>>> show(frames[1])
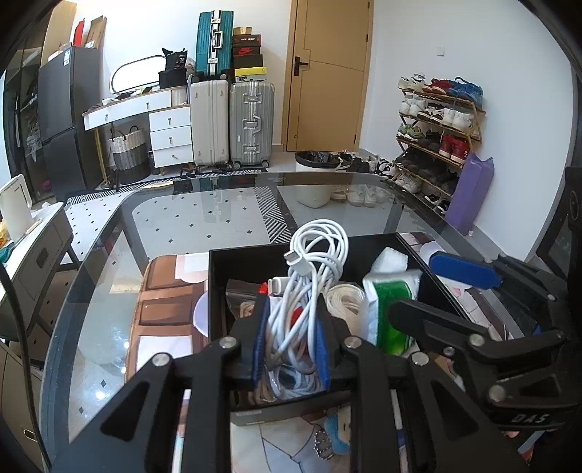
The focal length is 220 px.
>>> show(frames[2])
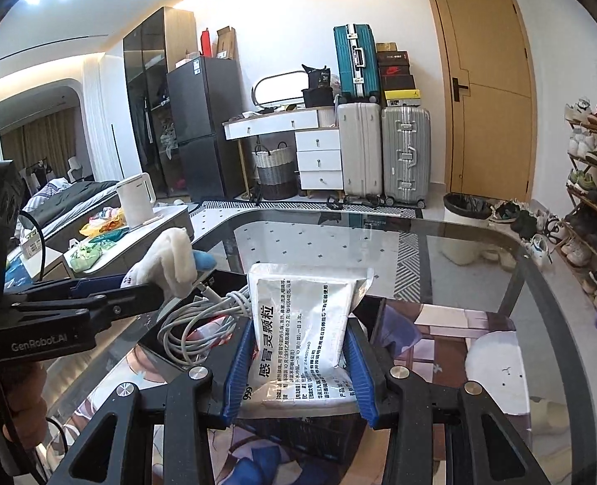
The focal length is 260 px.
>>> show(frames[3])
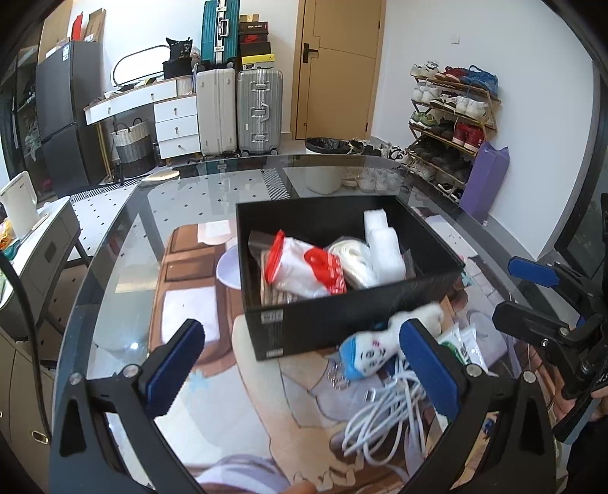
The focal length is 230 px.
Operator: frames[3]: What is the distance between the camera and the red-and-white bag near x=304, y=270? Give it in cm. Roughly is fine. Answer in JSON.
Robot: {"value_cm": 17}
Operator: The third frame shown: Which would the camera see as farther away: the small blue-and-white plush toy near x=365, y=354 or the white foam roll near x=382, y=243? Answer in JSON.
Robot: {"value": "white foam roll"}
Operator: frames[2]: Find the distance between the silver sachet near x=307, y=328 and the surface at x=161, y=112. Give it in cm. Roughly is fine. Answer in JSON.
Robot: {"value_cm": 297}
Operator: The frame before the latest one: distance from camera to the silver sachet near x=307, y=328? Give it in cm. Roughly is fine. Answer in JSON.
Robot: {"value_cm": 11}
